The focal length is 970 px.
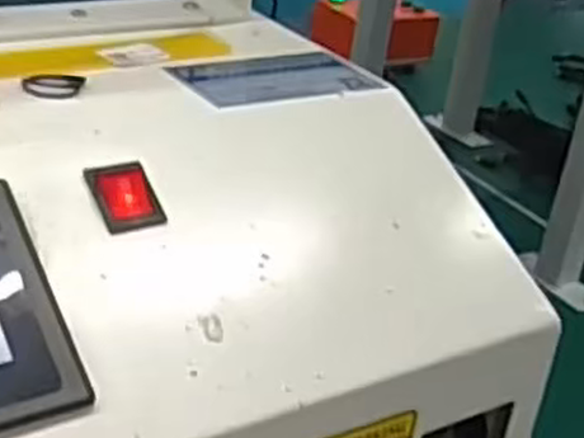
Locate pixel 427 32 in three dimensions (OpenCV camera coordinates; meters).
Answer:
(0.189, -0.262, 1.357)

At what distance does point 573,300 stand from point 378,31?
0.365 metres

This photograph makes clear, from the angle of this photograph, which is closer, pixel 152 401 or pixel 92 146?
pixel 152 401

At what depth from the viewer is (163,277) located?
1.216ft

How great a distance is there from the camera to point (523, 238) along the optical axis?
986 mm

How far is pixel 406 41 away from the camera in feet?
4.506

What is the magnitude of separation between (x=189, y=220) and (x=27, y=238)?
0.067m

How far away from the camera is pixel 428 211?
1.438ft

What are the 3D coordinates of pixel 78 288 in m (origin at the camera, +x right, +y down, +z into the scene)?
(-0.079, 0.026, 0.354)

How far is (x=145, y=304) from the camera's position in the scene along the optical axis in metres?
0.360

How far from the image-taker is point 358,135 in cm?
45.8

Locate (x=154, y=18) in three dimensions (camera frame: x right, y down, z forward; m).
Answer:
(-0.078, -0.113, 0.540)

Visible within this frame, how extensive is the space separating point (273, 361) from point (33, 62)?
20.1 cm

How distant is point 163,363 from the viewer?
1.138 feet

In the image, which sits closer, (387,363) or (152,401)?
(152,401)

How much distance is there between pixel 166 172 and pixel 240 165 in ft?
0.116

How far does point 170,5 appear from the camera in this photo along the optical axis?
1.824 feet

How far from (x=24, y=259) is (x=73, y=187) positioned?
43 millimetres

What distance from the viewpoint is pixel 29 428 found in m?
0.312

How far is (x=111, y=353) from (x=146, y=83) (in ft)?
0.522
